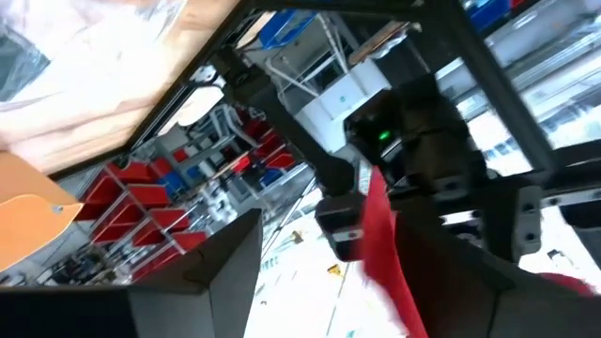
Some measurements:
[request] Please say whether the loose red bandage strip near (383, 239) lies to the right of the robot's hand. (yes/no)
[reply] yes
